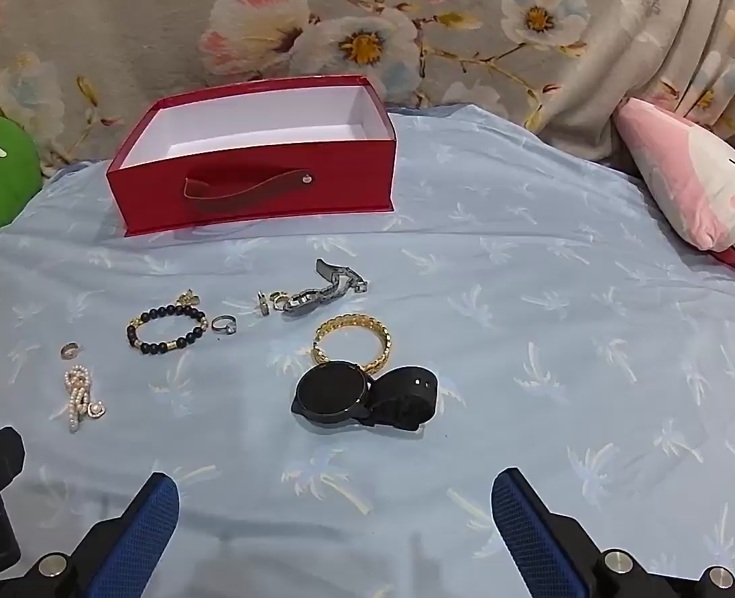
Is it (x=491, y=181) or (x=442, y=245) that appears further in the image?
(x=491, y=181)

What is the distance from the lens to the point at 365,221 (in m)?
0.464

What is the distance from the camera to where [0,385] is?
254mm

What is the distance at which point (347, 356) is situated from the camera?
297 millimetres

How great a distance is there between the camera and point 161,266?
0.386m

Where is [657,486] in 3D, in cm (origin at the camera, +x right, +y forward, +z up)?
(20.5, 21.4, -11.8)

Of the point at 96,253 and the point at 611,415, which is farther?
the point at 96,253

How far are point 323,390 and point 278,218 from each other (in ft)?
0.886

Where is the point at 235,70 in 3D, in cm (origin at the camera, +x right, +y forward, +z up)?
(-20.7, 59.9, 39.1)

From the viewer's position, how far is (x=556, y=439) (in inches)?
9.68

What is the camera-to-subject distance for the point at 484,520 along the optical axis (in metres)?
0.202

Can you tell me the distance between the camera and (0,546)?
60 millimetres

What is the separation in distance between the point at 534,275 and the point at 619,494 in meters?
0.236

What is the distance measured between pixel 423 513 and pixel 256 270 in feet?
0.871

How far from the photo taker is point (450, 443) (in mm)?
243

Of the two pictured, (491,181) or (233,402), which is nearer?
(233,402)

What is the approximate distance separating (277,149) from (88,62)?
0.462 m

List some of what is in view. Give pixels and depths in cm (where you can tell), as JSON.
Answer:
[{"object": "gold chain bracelet", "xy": [353, 339]}, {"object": "black watch", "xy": [361, 398], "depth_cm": 24.6}, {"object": "open red box", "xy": [261, 183], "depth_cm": 41.5}, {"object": "pearl bracelet", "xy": [83, 398]}, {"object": "silver watch clasp", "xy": [328, 290], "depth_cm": 35.0}, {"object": "black bead bracelet", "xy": [167, 331]}]
